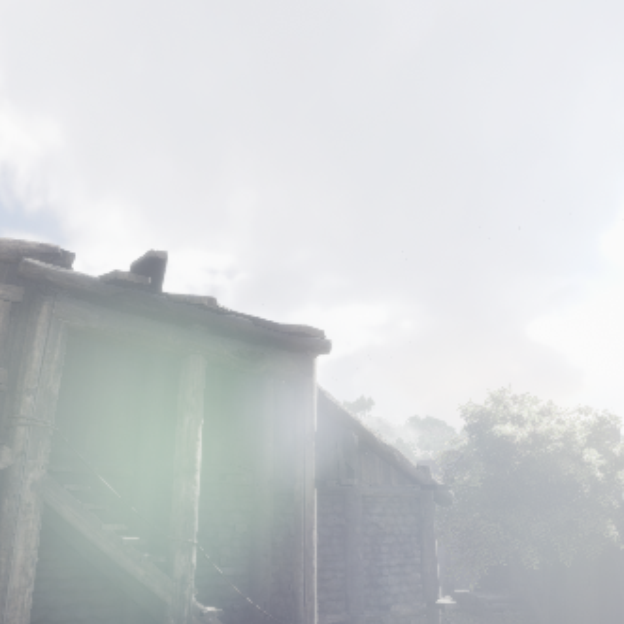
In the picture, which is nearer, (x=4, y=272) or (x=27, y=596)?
(x=27, y=596)

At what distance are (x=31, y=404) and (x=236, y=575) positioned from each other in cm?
561

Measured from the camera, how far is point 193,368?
10.4 meters

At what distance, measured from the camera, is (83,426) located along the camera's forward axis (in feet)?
37.2

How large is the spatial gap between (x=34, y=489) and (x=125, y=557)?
5.31 ft

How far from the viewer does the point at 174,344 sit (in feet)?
33.7

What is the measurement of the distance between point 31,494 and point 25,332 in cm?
236

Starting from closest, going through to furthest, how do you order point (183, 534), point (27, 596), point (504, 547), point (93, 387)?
point (27, 596) < point (183, 534) < point (93, 387) < point (504, 547)

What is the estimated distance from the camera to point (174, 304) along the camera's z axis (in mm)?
10298

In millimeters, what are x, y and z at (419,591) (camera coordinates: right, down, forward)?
(2709, 7096, 14207)

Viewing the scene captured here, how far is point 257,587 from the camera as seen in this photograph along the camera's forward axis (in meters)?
12.0

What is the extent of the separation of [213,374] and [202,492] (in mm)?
2460

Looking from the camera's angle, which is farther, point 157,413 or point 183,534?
point 157,413

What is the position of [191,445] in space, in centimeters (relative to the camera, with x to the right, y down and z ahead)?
(-192, 225, 994)

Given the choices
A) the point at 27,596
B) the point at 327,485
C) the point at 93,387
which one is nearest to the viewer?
the point at 27,596

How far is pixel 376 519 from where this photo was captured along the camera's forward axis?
557 inches

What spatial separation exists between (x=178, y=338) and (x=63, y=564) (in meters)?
4.44

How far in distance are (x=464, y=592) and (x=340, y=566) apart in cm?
2283

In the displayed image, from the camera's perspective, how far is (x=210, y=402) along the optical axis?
1273 cm

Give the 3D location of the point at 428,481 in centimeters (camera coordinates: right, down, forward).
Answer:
(309, 453, 1515)

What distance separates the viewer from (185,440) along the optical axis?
9.94 metres

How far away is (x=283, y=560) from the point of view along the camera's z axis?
41.4ft
